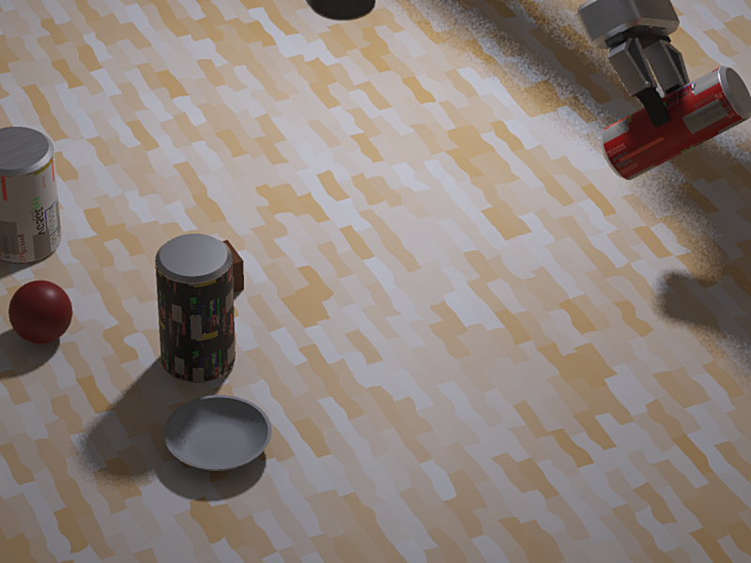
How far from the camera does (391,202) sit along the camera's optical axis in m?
2.26

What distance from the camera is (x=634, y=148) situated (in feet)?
6.87

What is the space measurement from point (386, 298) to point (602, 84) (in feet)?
1.35

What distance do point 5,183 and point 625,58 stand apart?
568 mm

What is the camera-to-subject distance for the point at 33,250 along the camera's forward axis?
7.103ft

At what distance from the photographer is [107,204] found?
7.374 ft

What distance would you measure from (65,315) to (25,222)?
4.84 inches

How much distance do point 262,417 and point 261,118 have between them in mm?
459

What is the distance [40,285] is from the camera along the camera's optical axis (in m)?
2.06

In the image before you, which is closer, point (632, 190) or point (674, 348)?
point (674, 348)

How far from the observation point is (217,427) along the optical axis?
2.00 metres

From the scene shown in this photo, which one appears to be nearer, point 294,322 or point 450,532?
point 450,532

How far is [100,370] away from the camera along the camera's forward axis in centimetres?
206.5

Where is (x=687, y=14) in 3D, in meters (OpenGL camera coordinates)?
(0.337, 0.288, -2.517)

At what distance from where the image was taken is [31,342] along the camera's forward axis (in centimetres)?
207.4

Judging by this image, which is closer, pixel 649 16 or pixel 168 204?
pixel 649 16

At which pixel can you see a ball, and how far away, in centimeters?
(40, 311), 205.3 centimeters

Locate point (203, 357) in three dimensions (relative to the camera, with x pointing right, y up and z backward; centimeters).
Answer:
(-15.0, -6.7, -203.1)
